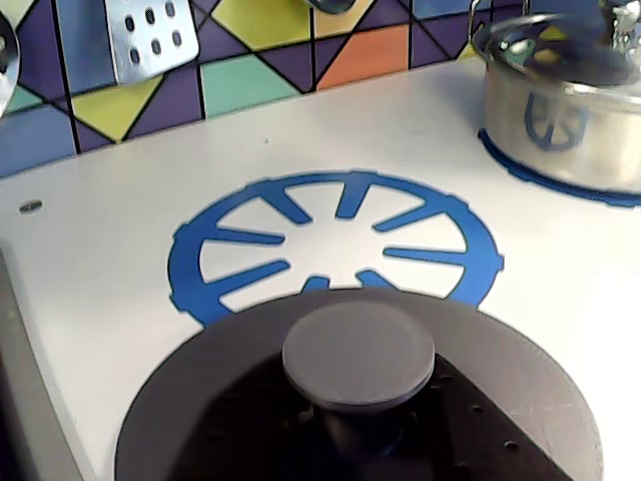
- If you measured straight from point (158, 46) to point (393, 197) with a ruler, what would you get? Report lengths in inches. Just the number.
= 4.1
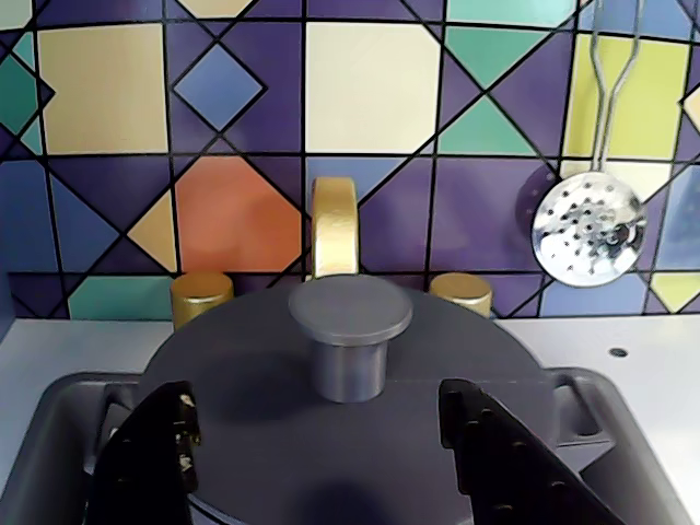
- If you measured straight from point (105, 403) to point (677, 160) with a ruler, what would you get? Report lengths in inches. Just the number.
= 10.4
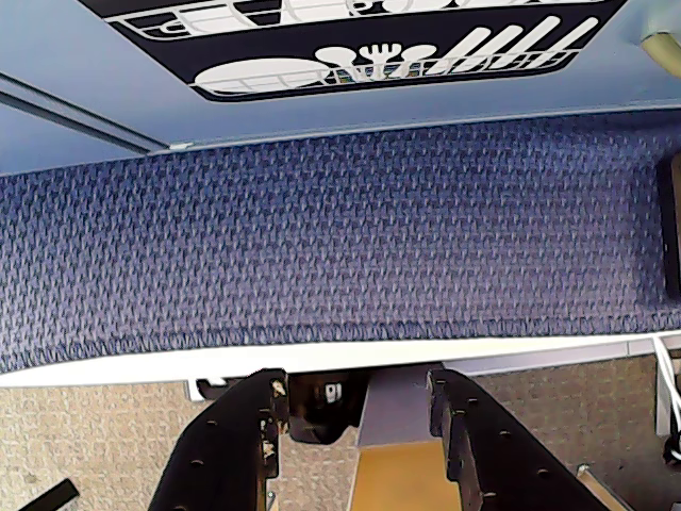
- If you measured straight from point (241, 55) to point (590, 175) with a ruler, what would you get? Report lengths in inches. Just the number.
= 8.3
